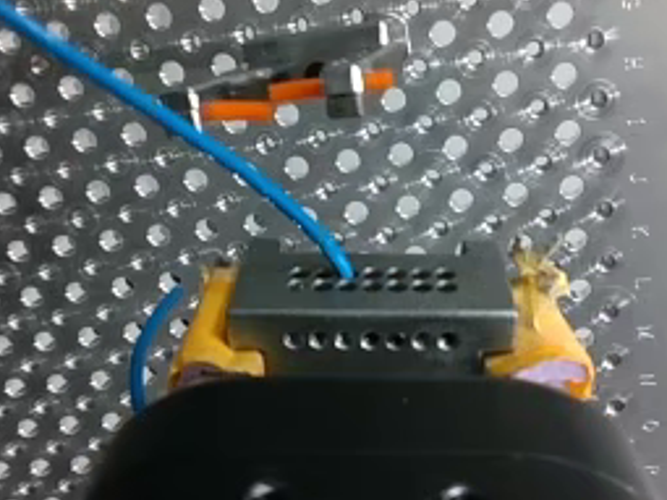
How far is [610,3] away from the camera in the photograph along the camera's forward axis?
26.3 cm

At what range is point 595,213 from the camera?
286 millimetres

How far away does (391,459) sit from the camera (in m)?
0.078

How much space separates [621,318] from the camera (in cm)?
29.6

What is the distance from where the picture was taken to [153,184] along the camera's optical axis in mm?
313

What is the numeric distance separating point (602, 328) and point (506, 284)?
0.195 metres

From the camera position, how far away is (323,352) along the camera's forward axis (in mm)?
121

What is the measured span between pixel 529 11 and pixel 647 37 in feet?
0.134

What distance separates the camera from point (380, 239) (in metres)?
0.302

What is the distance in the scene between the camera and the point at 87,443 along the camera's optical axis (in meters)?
0.355

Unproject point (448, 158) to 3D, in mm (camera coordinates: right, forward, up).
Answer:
(43, 288, 34)

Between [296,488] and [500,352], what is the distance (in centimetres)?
5.2

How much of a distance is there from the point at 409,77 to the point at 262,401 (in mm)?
213

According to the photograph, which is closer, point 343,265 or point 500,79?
point 343,265

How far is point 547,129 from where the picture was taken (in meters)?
0.279

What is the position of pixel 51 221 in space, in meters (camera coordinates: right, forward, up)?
(-0.114, 0.323, 0.012)

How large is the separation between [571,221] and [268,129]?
0.390ft

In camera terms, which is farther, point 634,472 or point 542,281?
point 542,281

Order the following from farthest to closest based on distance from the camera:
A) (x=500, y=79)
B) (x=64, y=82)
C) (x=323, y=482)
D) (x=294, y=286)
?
1. (x=64, y=82)
2. (x=500, y=79)
3. (x=294, y=286)
4. (x=323, y=482)

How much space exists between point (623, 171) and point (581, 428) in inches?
8.56

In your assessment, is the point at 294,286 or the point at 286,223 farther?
the point at 286,223

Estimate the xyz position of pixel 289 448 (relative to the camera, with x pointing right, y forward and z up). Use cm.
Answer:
(-0.5, 8.0, -2.0)

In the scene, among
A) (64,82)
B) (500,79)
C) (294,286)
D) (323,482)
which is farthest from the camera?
(64,82)
